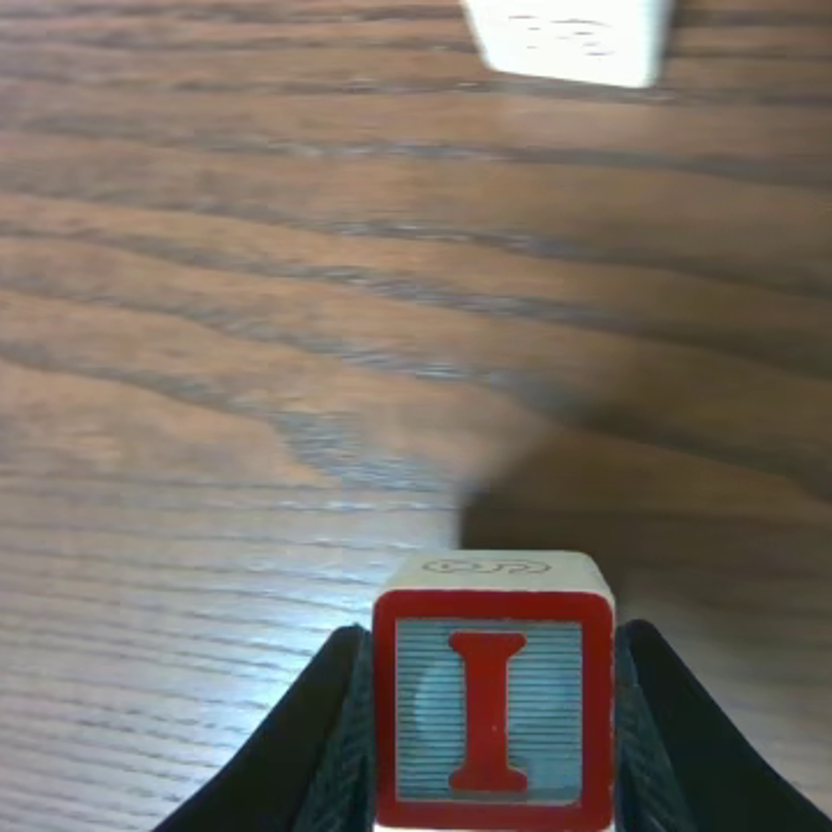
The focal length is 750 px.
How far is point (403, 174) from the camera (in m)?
0.139
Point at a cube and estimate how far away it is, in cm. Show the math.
Location: (493, 620)
Opposite edges: (375, 692), (611, 692)
Span in pixels = 611 − 375 = 236 px
Physical span ≈ 2.5 cm
Distance from the camera = focal length × physical span ÷ span in pixels = 750 × 2.5 ÷ 236 = 7.9 cm
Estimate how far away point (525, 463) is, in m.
0.133
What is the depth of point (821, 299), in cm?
12.5
